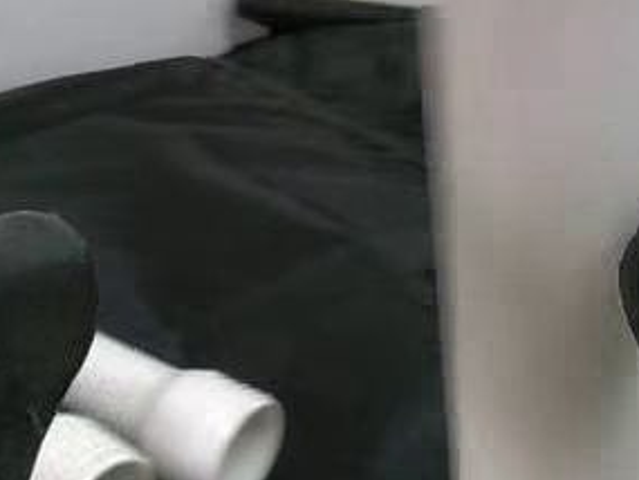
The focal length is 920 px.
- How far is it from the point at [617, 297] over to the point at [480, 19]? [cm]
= 3.4
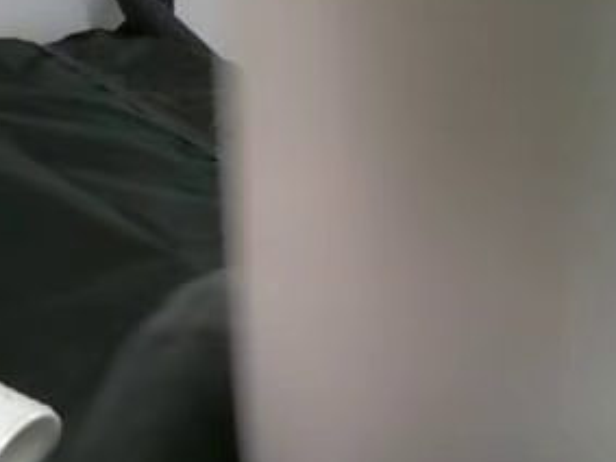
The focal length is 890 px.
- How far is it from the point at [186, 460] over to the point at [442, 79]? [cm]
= 3.0
